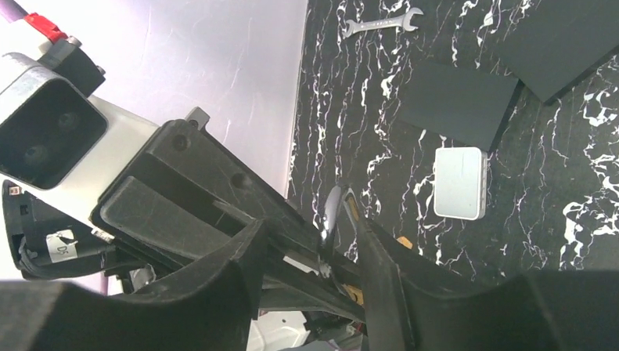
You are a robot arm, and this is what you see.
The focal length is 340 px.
Depth-wise, which is further back, pixel (368, 305) or pixel (108, 129)?
(A) pixel (368, 305) (B) pixel (108, 129)
B
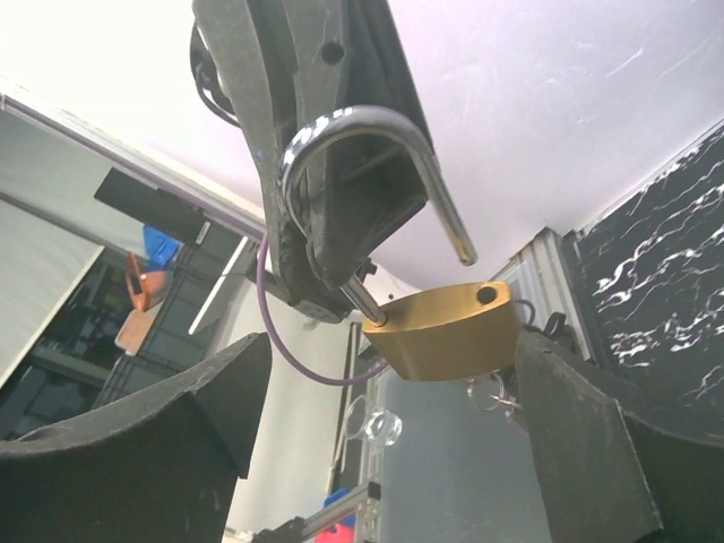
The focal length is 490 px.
Depth-wise, which is further back, pixel (647, 398) or pixel (492, 182)?
(A) pixel (647, 398) (B) pixel (492, 182)
B
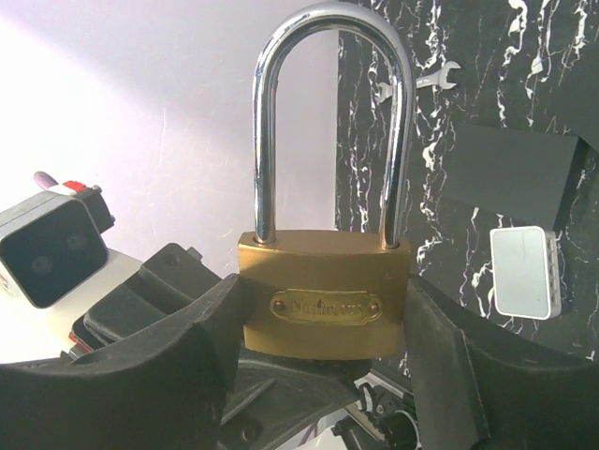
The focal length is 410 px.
Depth-wise, which is further back, pixel (384, 36) or pixel (128, 91)?
(A) pixel (384, 36) (B) pixel (128, 91)
B
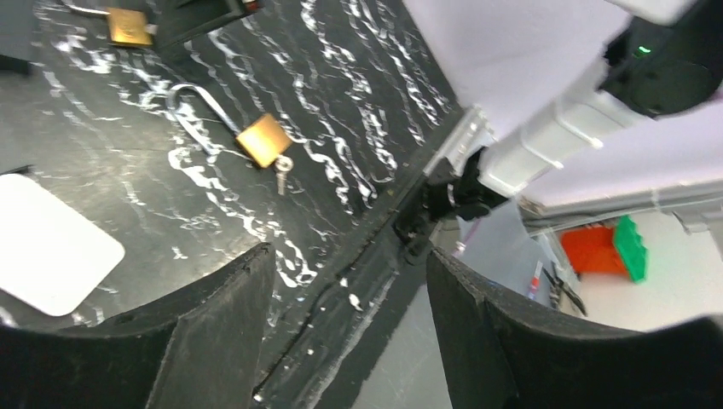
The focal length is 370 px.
Depth-wise, which is further back, pixel (367, 162) or pixel (222, 49)?
(A) pixel (367, 162) (B) pixel (222, 49)
A
